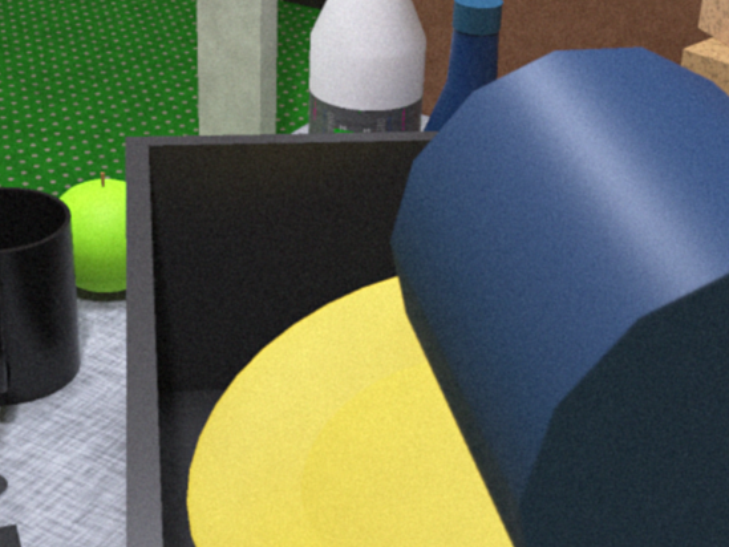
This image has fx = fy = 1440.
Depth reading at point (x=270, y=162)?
83.0 cm.

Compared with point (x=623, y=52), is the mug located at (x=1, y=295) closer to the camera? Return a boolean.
False

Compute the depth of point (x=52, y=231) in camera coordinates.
90.8 cm.

